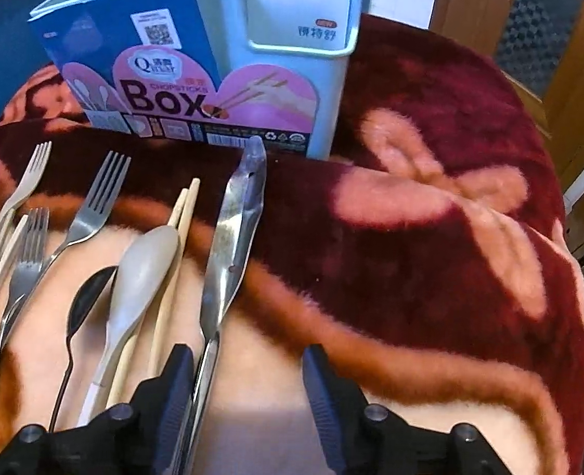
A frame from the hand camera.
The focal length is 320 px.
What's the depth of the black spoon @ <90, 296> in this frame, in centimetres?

Somewhere near 10.8 cm.

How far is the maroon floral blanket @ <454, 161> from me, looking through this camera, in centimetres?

Roughly 21.0 cm from the viewpoint.

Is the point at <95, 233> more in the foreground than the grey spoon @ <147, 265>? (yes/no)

no

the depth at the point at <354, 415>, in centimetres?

The depth is 7.6 cm.

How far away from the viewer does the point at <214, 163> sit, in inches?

The depth is 7.0 in.

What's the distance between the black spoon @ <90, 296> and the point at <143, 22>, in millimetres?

Roughly 125 mm.

